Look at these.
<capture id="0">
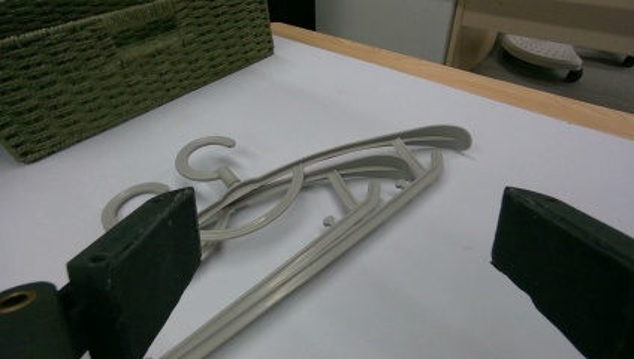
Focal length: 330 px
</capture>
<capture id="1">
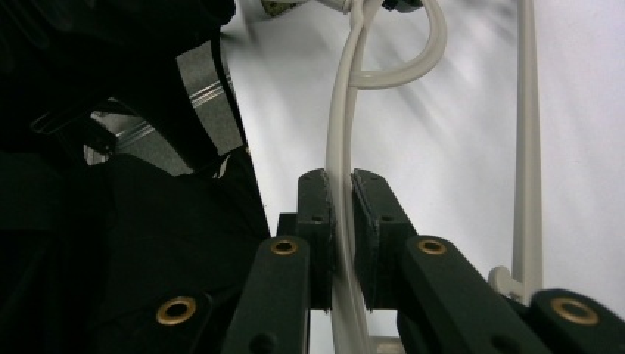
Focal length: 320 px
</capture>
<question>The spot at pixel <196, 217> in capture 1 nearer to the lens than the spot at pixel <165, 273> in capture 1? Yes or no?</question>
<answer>no</answer>
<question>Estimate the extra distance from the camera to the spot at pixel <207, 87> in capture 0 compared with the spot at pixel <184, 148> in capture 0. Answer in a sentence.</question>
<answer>The spot at pixel <207, 87> in capture 0 is farther by 0.151 m.</answer>
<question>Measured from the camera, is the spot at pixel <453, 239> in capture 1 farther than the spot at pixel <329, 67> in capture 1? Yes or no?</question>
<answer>no</answer>
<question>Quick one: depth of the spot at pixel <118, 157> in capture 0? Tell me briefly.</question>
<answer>Depth: 0.361 m.</answer>
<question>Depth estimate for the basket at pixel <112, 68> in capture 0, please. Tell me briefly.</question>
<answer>0.380 m from the camera.</answer>
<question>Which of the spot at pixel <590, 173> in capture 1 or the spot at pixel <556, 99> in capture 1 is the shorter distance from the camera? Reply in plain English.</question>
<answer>The spot at pixel <590, 173> in capture 1, by the look of it.</answer>
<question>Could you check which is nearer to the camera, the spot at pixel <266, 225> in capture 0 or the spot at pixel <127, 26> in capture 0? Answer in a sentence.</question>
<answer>The spot at pixel <266, 225> in capture 0 is nearer the lens.</answer>
